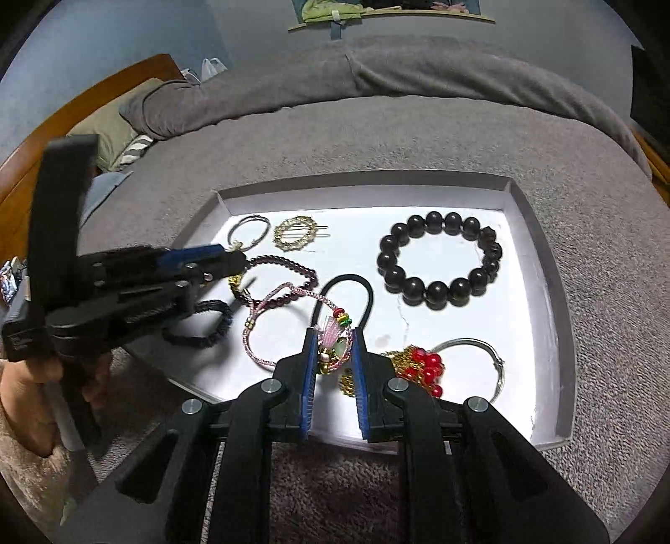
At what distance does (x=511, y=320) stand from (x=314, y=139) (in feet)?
1.201

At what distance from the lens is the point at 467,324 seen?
136mm

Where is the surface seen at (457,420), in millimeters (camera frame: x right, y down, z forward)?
(39, 46, 64)

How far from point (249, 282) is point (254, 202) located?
0.098m

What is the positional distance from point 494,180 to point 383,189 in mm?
96

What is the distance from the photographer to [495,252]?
0.148 metres

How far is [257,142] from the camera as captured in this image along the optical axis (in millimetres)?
429

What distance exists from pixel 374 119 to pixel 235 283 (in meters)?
0.353

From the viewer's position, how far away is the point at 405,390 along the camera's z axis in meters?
0.074

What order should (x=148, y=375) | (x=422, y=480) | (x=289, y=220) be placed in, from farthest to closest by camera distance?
(x=289, y=220) → (x=148, y=375) → (x=422, y=480)

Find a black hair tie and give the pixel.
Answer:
(356,288)

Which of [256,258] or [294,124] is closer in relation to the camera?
[256,258]

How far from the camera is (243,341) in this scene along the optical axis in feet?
0.543

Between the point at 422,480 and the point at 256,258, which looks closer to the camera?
the point at 422,480

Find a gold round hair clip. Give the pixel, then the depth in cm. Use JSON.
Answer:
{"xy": [295, 233], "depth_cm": 22.6}

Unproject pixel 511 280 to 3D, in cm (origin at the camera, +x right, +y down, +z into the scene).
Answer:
(12.2, 0.4, 14.4)

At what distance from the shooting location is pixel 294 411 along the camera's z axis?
69 mm

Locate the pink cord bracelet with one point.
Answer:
(305, 292)

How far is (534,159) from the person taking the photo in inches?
8.94

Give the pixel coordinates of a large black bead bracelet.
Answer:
(438, 259)

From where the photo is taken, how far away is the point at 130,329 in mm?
90
